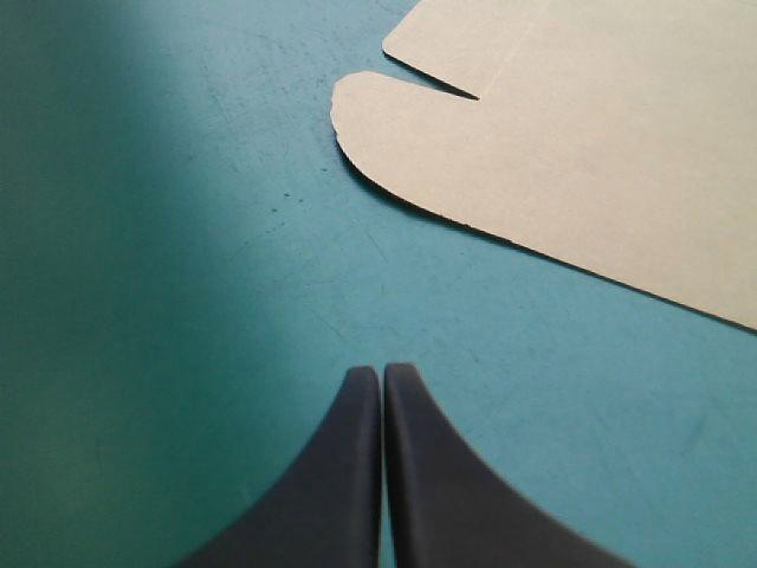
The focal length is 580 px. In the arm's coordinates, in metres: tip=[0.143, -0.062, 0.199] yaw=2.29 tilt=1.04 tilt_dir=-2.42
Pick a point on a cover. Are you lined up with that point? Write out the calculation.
Cover: pixel (568, 154)
Where the gripper would land if lowered straight down: (380, 557)
Error right in the picture ≈ 0.113 m
Error up in the picture ≈ 0.204 m
Picture right, in the arm's axes = (cos(yaw), sin(yaw)) = (cos(2.29), sin(2.29)) = (-0.659, 0.752)
Picture up, in the arm's axes = (-sin(yaw), cos(yaw)) = (-0.752, -0.659)
Move = error right × picture right + error up × picture up = 0.113 × (-0.659, 0.752) + 0.204 × (-0.752, -0.659) = (-0.228, -0.049) m
New position = tip + move = (0.143, -0.062) + (-0.228, -0.049) = (-0.085, -0.111) m
Distance to move = √((-0.228)² + (-0.049)²) = 0.233 m
Lined up (within 0.02 m)? 0.233 ≥ 0.02, so no
